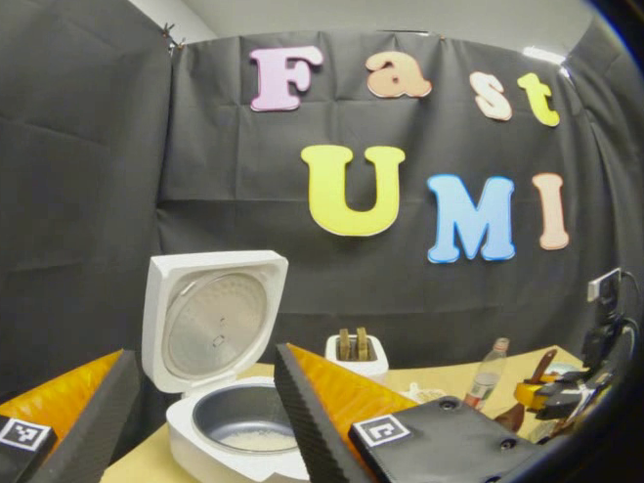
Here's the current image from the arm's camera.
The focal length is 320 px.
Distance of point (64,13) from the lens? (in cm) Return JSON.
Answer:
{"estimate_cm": 42.8}
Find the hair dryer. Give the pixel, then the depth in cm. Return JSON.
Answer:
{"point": null, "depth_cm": null}
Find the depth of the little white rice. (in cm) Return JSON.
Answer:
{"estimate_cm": 47.7}
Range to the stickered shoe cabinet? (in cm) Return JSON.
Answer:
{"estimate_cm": null}
